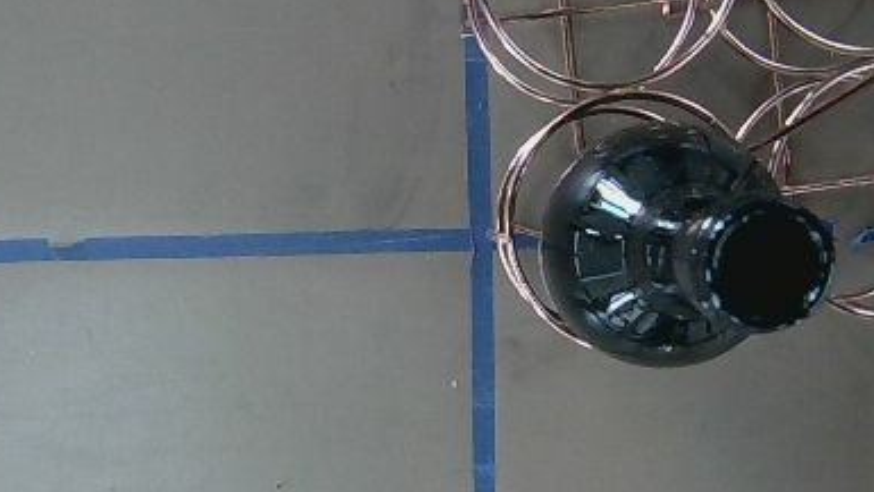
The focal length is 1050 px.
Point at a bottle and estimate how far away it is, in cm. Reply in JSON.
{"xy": [675, 248], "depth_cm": 23.9}
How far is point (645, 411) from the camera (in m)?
0.468
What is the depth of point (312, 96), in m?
0.453
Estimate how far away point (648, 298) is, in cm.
27.4
